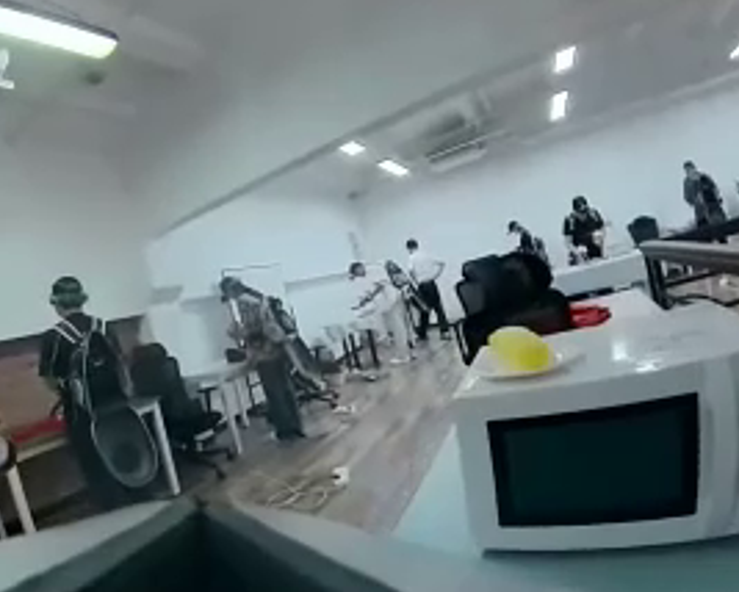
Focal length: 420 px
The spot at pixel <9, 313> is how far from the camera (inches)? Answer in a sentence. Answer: The range from the camera to the spot at pixel <9, 313> is 85.4 in.
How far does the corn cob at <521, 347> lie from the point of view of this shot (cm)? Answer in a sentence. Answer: The distance between the lens and the corn cob at <521, 347> is 59.1 cm.
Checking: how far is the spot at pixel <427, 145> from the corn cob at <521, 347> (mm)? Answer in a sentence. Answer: The corn cob at <521, 347> lies at a distance from the spot at pixel <427, 145> of about 5867 mm.
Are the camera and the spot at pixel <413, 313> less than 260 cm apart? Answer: no
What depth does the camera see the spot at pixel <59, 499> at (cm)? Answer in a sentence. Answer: The spot at pixel <59, 499> appears at a camera distance of 232.8 cm.
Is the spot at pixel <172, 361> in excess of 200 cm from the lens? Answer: yes
